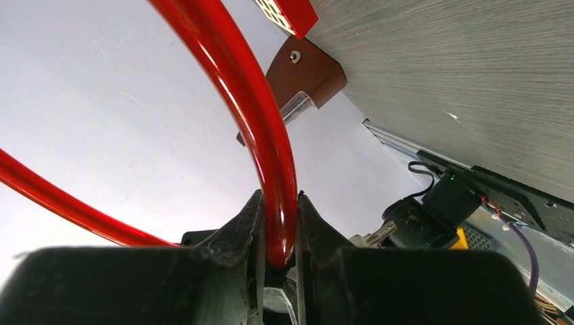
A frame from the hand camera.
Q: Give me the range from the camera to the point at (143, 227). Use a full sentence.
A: Looking through the camera, the point at (143, 227) is about 26.9 inches away.
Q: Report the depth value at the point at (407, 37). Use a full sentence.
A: The distance from the camera to the point at (407, 37) is 9.2 inches.
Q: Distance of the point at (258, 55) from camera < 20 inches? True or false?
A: false
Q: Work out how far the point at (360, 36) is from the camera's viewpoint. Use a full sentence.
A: Relative to the camera, the point at (360, 36) sits at a depth of 11.8 inches.
